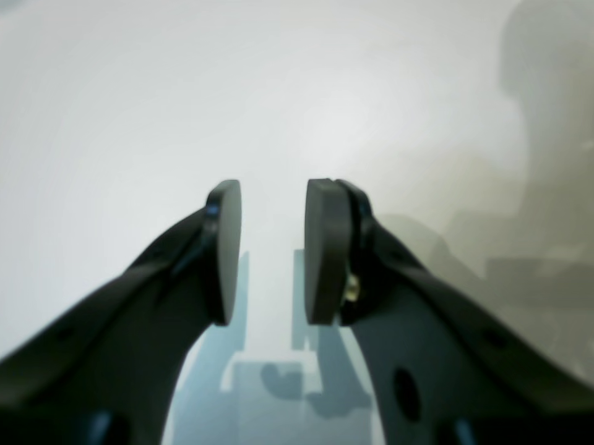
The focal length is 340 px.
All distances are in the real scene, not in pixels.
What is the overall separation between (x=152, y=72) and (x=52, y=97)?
6.5cm

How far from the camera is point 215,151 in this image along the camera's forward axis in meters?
0.193

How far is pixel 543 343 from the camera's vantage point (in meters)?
0.168

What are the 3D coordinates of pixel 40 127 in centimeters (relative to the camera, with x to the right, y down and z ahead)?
(-15.8, -5.9, 20.1)

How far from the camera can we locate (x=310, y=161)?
0.187 metres

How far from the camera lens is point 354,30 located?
0.634ft

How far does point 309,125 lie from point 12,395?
6.74 inches

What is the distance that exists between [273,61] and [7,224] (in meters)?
0.188

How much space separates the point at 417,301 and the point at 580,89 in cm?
18.6

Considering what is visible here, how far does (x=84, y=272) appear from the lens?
0.624ft

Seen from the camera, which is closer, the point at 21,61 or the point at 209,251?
the point at 209,251

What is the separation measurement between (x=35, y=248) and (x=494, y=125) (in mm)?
269

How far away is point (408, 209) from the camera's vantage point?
0.588ft

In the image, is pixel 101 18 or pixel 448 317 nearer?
pixel 448 317

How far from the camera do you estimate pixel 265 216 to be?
7.30 inches

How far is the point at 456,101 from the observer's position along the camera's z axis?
184mm

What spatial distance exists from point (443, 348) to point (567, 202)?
16.1 centimetres

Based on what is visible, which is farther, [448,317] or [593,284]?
[593,284]

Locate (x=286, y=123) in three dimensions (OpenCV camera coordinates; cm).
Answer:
(-0.6, -5.6, 19.1)

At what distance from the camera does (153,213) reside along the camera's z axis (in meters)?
0.191

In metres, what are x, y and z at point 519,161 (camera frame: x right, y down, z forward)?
(0.115, -0.032, 0.178)
